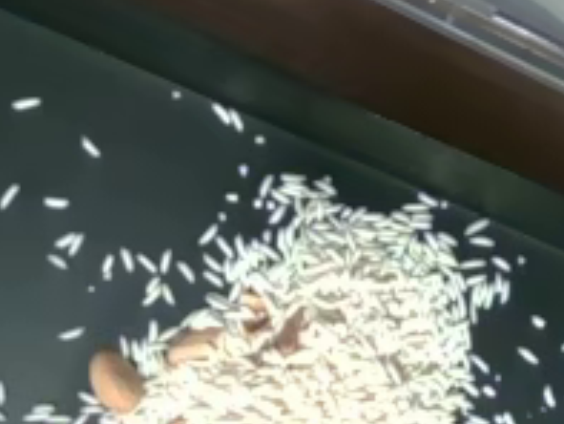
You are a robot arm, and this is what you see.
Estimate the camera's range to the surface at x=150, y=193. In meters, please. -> 0.256 m
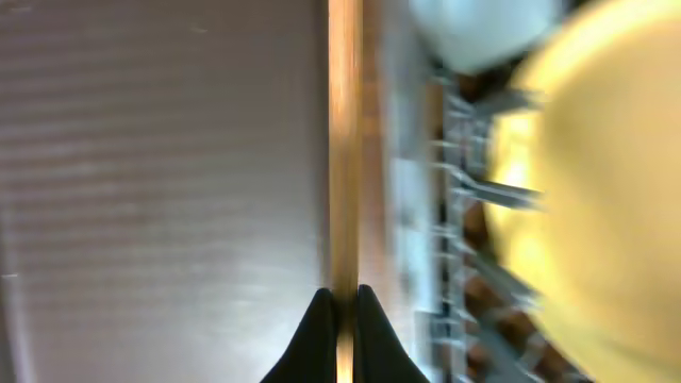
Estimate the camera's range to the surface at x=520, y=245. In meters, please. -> 0.231 m
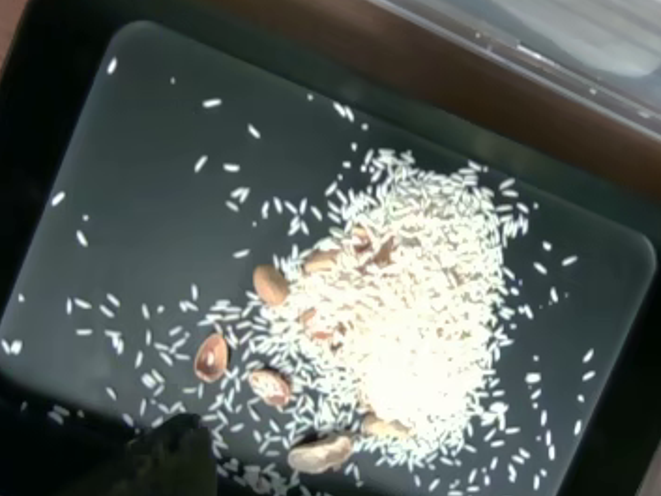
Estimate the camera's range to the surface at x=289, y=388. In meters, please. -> 0.267 m
